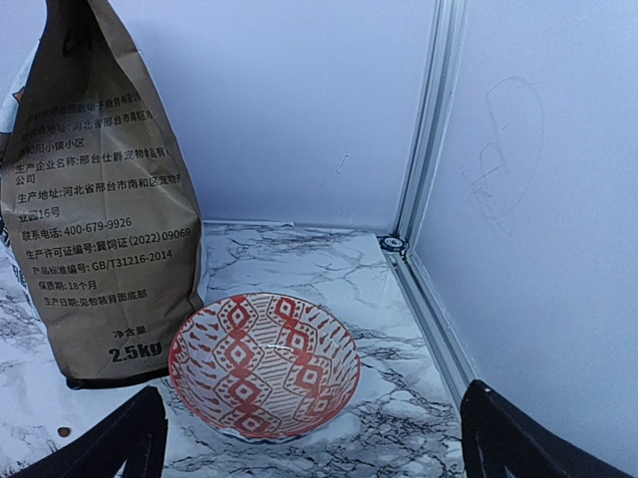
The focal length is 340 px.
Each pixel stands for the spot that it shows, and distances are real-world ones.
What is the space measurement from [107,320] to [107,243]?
53 millimetres

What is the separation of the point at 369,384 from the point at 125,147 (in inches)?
9.40

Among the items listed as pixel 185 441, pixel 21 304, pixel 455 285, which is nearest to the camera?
pixel 185 441

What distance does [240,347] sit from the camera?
24.8 cm

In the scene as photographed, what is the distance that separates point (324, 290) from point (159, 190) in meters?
0.22

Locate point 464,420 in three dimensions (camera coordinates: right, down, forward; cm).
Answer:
(4.9, 5.9, 9.1)

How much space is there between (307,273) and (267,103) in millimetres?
225

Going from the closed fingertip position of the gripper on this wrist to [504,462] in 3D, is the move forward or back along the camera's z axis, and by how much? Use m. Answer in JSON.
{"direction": "back", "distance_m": 0.027}

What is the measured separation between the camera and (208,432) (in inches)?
7.86

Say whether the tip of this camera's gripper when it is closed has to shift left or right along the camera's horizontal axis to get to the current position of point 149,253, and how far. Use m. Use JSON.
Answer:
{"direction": "left", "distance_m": 0.095}

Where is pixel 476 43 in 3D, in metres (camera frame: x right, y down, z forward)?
(0.198, -0.233, 0.336)

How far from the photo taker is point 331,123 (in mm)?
444

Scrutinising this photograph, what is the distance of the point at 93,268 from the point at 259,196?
326 mm

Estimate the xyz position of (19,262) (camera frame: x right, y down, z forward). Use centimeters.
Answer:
(-17.3, 1.5, 15.3)

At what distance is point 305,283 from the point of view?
36.1cm

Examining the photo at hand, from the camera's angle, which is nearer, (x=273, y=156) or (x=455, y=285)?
(x=455, y=285)

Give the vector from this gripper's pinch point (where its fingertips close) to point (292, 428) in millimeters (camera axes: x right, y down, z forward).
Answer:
(-13, 72, 104)

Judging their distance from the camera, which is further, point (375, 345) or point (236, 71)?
point (236, 71)

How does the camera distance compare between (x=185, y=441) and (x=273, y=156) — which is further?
(x=273, y=156)

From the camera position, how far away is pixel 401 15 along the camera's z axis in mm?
378

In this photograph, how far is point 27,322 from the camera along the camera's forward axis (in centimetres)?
24.7

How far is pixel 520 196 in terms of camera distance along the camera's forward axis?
0.28 metres

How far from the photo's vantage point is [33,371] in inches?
8.02

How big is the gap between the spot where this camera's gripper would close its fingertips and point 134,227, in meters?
0.14

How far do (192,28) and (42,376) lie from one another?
41.7 cm

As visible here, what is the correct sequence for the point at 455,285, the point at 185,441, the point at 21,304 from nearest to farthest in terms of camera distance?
the point at 185,441, the point at 21,304, the point at 455,285

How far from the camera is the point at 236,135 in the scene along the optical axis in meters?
0.44
